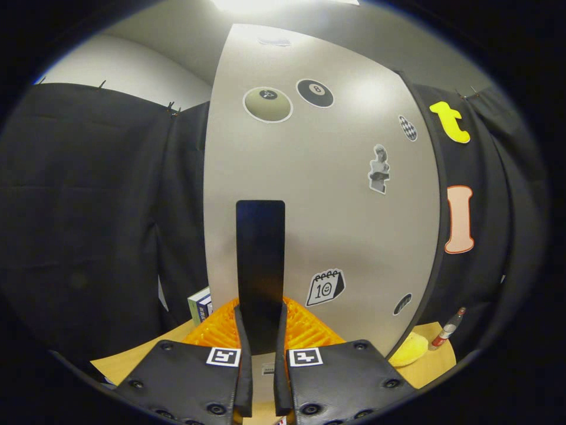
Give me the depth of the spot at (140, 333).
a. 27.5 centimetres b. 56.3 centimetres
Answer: b
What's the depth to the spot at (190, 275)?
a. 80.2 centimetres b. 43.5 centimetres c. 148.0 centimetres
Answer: a
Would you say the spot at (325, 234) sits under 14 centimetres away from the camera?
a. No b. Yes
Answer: a
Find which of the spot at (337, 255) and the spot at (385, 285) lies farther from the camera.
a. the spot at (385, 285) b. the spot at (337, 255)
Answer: a
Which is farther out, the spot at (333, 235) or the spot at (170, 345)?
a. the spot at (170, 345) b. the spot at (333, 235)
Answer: b
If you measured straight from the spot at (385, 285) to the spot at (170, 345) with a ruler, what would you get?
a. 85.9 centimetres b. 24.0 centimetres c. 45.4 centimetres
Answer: b
